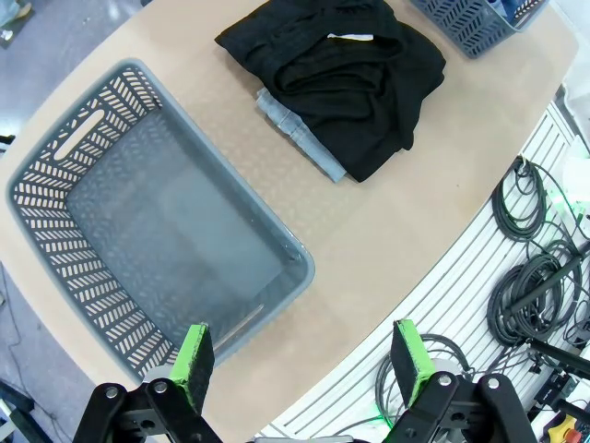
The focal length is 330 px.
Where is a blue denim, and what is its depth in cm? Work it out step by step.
Location: (286, 119)
Endpoints: (258, 91), (342, 176)
Size in pixels = sqrt((342 - 258)^2 + (176 - 91)^2) = 120 px
Real size: about 15.5 cm
Distance = focal length * real size / size in pixels = 330 * 15.5 / 120 = 42.6 cm
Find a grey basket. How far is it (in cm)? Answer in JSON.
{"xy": [152, 234], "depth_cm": 41.0}
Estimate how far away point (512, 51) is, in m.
0.469
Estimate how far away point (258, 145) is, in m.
0.428
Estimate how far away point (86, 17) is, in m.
1.246
